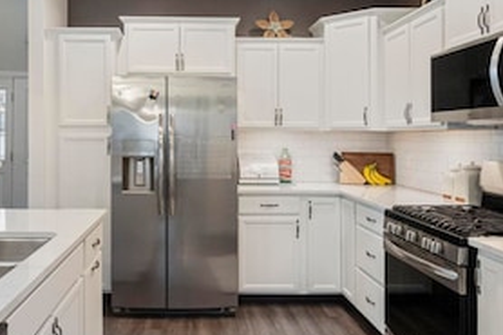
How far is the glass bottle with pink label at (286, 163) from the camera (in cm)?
406.2
